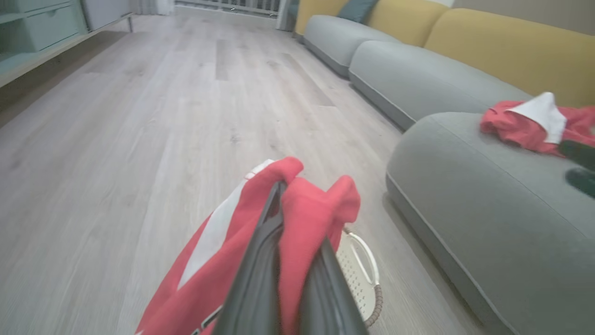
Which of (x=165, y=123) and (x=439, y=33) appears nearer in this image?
(x=165, y=123)

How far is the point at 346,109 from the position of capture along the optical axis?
1.49m

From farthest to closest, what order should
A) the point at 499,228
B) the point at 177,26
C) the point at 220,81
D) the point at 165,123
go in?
the point at 177,26 → the point at 220,81 → the point at 165,123 → the point at 499,228

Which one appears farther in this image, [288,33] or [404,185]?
[288,33]

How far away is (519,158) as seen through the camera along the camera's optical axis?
0.48 m

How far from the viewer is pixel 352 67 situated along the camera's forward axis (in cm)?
183.6

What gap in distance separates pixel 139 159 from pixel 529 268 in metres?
1.11

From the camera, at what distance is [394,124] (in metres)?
1.42

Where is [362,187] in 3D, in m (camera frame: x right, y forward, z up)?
(0.262, 0.890, -0.109)

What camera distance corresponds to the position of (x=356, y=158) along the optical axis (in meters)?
1.05

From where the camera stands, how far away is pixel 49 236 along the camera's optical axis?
54.4 centimetres

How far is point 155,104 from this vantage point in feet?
3.74

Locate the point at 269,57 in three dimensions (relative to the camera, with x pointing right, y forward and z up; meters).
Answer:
(-0.257, 2.244, 1.013)

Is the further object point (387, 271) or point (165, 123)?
point (165, 123)

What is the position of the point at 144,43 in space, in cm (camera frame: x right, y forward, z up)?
(-133.2, 196.3, 103.1)

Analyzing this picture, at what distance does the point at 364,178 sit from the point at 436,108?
53.2 centimetres

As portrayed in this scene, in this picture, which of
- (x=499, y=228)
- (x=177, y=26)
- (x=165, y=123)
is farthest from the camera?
(x=177, y=26)

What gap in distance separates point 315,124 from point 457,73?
0.77 meters

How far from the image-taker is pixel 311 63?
91.33 inches

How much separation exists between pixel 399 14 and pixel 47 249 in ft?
9.14

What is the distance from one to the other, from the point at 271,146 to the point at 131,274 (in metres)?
0.66

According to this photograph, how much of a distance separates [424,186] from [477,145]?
16.4cm

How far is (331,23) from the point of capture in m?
2.22
